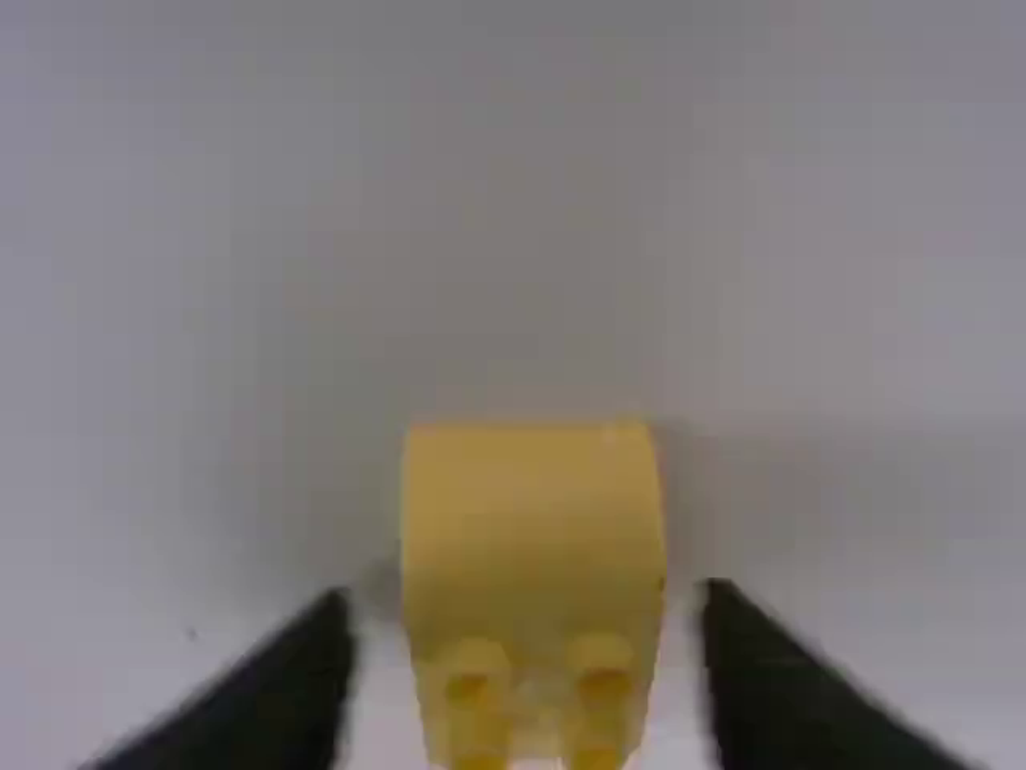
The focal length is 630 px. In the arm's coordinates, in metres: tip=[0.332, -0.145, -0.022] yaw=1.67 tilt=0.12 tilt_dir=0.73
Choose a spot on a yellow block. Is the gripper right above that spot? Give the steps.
Yellow block: at (533, 536)
Where the gripper would land: (529, 618)
Offset right in the picture ≈ -0.001 m
Offset up in the picture ≈ 0.025 m
Picture right, in the arm's axes = (cos(yaw), sin(yaw)) = (cos(1.67), sin(1.67)) = (-0.099, 0.995)
Picture up, in the arm's axes = (-sin(yaw), cos(yaw)) = (-0.995, -0.099)
Move = offset right × picture right + offset up × picture up = -0.001 × (-0.099, 0.995) + 0.025 × (-0.995, -0.099) = (-0.025, -0.003) m
Goal = tip + move = (0.332, -0.145) + (-0.025, -0.003) = (0.307, -0.148) m
Length of the move = √((-0.025)² + (-0.003)²) = 0.025 m
Lined up (within 0.02 m)? 0.025 ≥ 0.02, so no
